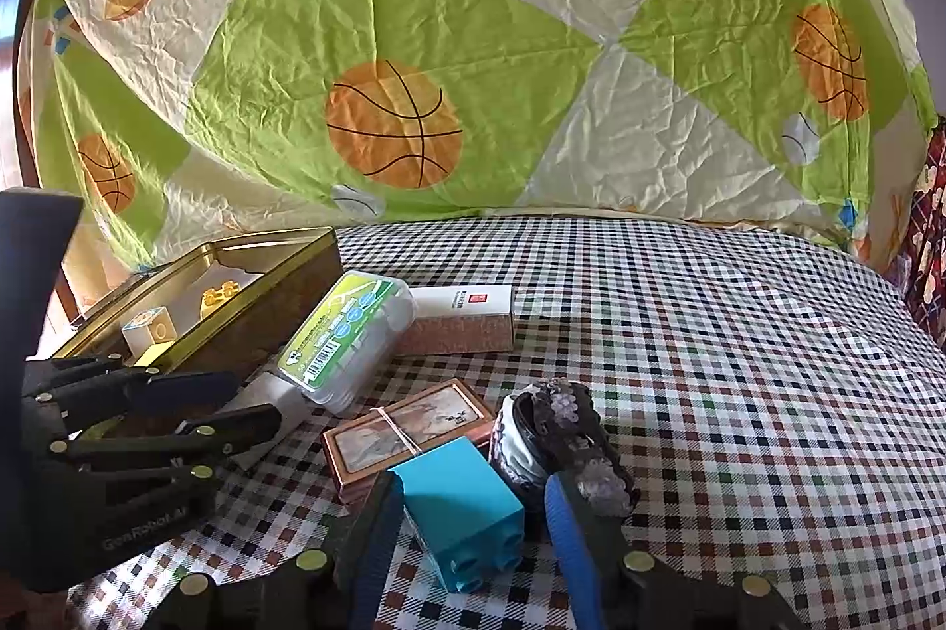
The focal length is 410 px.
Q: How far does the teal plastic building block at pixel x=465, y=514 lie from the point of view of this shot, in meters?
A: About 0.117 m.
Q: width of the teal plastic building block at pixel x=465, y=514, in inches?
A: About 1.2 in.
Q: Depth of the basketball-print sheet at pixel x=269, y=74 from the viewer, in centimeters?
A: About 33.4 cm.
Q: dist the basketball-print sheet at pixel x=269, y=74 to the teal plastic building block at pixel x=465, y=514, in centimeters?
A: About 50.8 cm.
